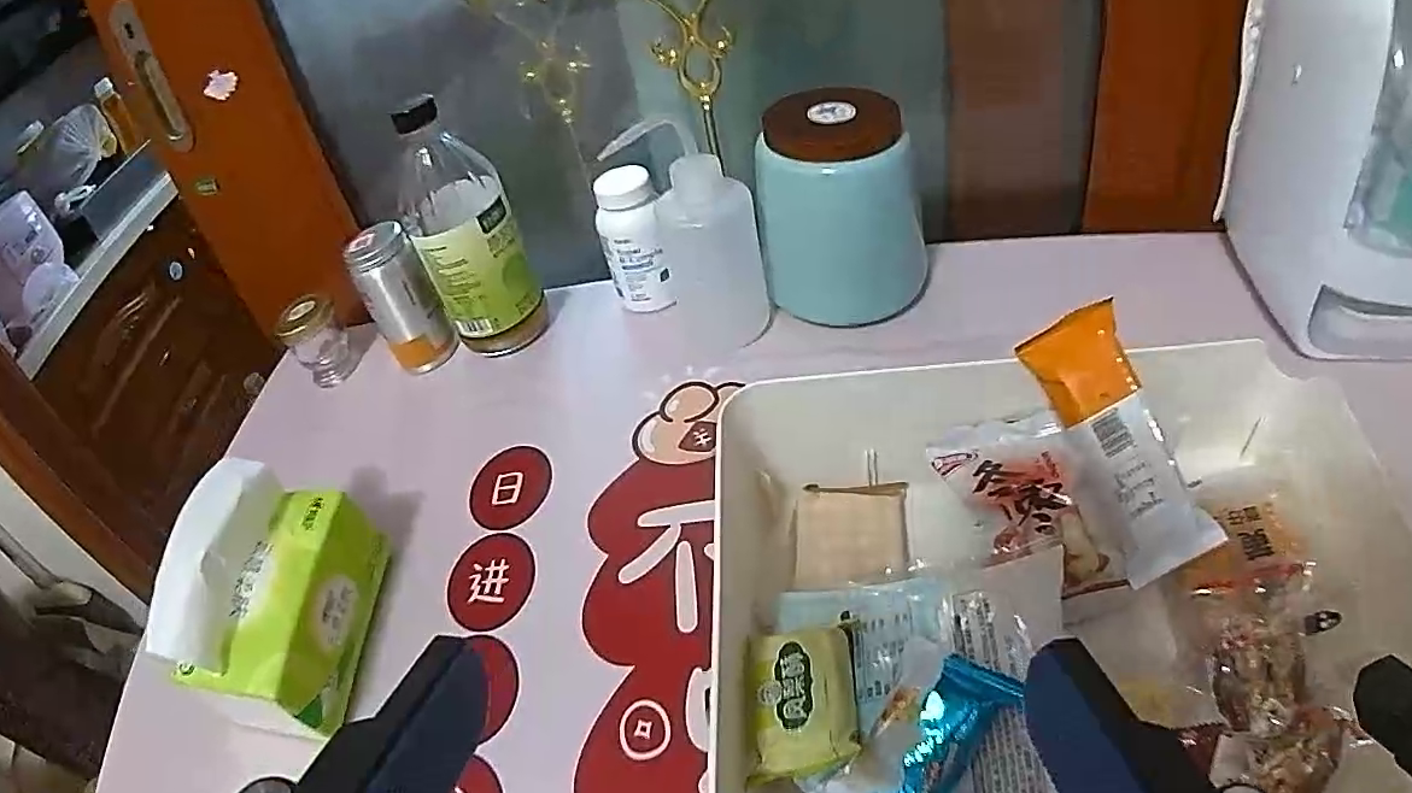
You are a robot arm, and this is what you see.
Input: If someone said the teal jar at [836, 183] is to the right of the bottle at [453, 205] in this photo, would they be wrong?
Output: No.
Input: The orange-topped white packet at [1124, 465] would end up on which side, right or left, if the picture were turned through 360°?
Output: Right.
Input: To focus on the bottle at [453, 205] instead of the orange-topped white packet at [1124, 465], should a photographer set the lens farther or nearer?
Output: Farther.
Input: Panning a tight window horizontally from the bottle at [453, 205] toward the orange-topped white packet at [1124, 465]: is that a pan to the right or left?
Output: Right.
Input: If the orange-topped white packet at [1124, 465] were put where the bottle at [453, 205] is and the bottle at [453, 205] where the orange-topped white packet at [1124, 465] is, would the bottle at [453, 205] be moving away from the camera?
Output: No.
